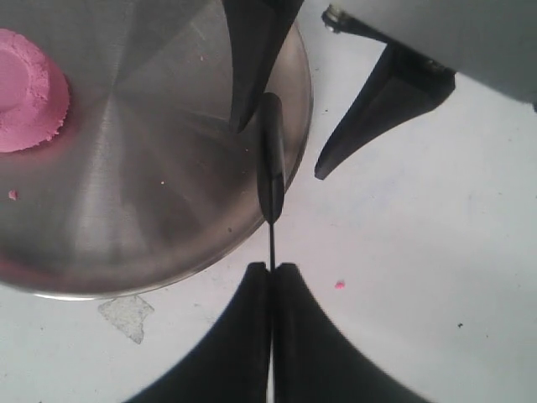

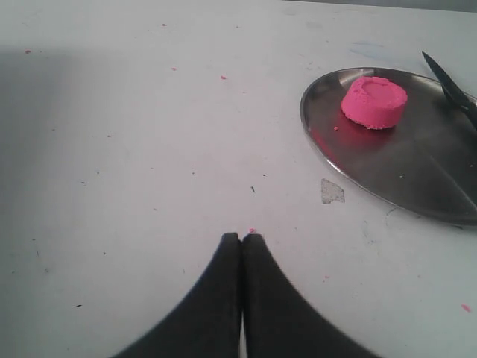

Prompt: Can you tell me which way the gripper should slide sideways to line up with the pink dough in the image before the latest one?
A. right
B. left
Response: B

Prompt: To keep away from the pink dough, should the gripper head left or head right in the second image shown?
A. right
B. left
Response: B

